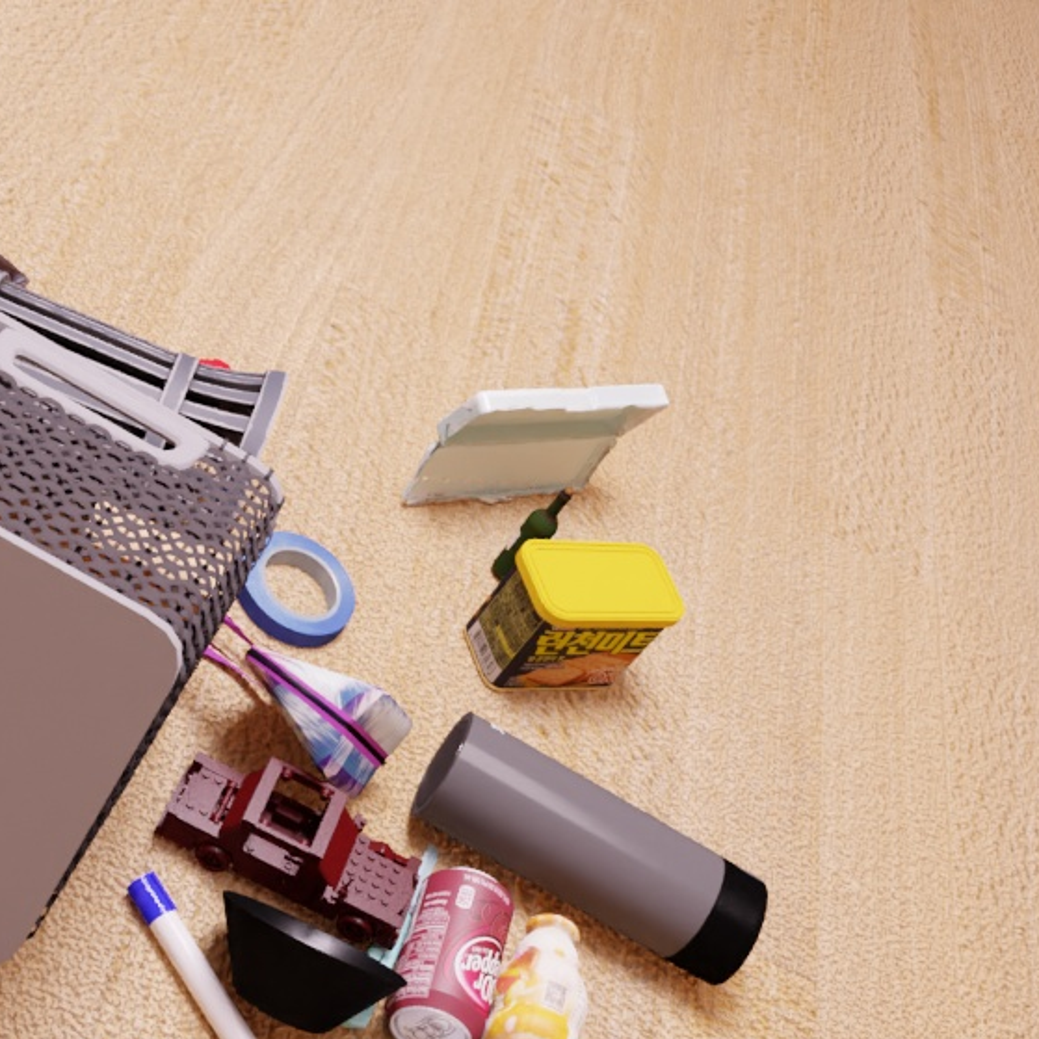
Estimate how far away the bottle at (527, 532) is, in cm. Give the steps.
Edges: (571, 494), (491, 574)
Actual size across the view ≈ 8.8 cm
Size in pixels = √((571 - 491)² + (574 - 494)²) = 113 px
Focal length ≈ 1710 px
Depth = focal length · actual size / size in pixels = 1710 · 8.8 / 113 = 133.2 cm
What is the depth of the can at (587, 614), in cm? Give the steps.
Edges: (474, 614), (683, 614)
Actual size across the view ≈ 15.8 cm
Size in pixels = 683 - 474 = 209 px
Depth = focal length · actual size / size in pixels = 1710 · 15.8 / 209 = 129.3 cm
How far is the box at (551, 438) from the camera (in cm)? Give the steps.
Edges: (403, 501), (667, 396)
Actual size across the view ≈ 22.7 cm
Size in pixels = √((667 - 403)² + (501 - 396)²) = 284 px
Depth = focal length · actual size / size in pixels = 1710 · 22.7 / 284 = 136.7 cm
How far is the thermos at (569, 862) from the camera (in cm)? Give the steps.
Edges: (432, 759), (755, 943)
Actual size across the view ≈ 25.6 cm
Size in pixels = √((755 - 432)² + (943 - 759)²) = 372 px
Depth = focal length · actual size / size in pixels = 1710 · 25.6 / 372 = 117.7 cm
